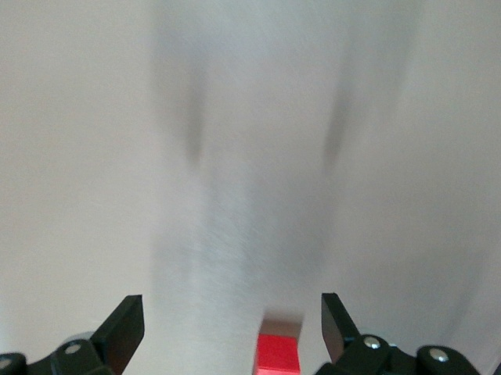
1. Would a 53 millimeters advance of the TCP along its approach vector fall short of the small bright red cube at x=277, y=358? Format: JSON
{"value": true}
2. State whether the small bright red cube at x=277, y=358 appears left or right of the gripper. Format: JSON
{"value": "right"}
